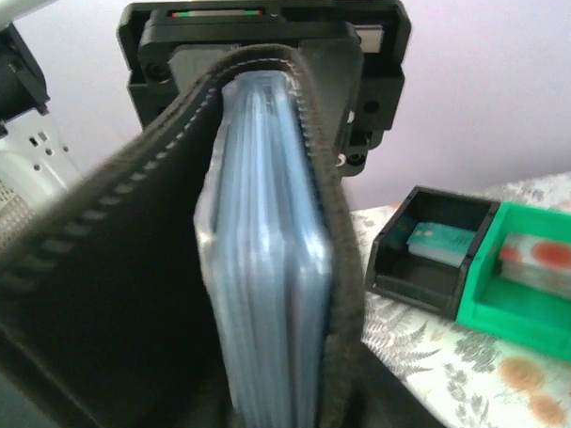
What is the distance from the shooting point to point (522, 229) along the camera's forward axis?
1.738ft

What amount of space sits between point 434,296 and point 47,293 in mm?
483

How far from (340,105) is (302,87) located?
0.042 m

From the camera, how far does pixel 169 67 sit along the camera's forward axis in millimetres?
131

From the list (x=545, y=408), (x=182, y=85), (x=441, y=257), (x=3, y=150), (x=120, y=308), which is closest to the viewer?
(x=120, y=308)

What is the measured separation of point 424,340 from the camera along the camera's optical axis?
0.479 m

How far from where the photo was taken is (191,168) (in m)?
0.072

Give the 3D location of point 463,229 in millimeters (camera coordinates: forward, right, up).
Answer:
(581, 257, -23)

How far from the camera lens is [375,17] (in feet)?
0.462

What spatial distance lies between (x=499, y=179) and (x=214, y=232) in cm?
80.8

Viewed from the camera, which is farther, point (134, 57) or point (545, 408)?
point (545, 408)

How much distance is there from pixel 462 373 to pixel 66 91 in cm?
67.6

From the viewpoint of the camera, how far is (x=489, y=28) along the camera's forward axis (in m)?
0.599

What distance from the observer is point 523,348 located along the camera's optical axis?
0.445 m

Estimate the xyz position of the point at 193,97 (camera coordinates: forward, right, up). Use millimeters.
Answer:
(73, -17, 21)

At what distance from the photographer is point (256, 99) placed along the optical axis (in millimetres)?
76

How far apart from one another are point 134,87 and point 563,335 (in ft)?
1.484

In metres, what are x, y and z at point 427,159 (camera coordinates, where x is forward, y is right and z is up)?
(0.716, 0.252, 0.097)

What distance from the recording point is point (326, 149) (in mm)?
62

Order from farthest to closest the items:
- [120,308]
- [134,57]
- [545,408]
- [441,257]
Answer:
[441,257] > [545,408] > [134,57] > [120,308]

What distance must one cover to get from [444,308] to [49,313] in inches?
19.00

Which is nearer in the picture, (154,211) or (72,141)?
(154,211)
